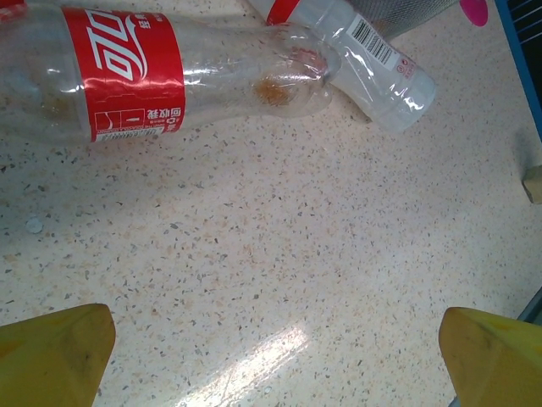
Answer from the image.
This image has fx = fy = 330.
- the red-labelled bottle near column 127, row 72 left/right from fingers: Left by 2.6 inches
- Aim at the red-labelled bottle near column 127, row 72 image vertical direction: Up
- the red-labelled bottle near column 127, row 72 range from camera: 5.8 inches
